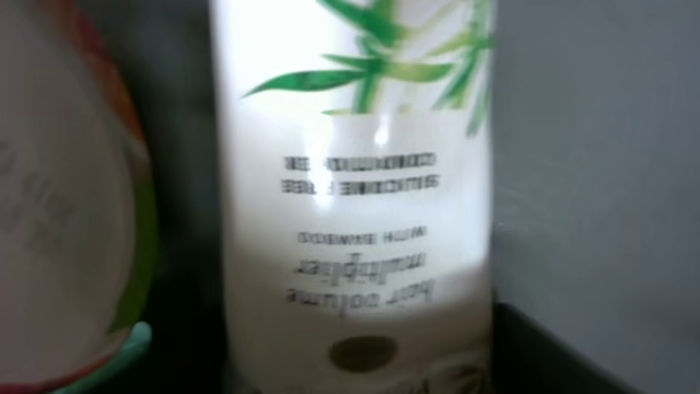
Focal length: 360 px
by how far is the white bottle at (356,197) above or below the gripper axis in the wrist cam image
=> Up 4.3 centimetres.
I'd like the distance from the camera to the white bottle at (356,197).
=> 6.8 centimetres.
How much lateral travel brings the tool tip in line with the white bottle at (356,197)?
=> Right 0.2 centimetres.
